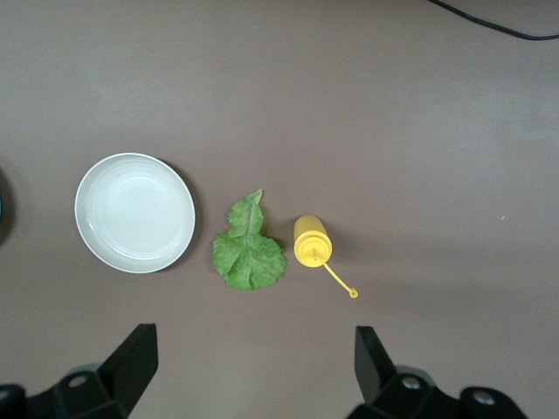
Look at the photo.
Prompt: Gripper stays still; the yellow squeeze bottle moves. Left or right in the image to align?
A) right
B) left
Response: B) left

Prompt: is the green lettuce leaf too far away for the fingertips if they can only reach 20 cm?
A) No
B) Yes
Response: B) Yes

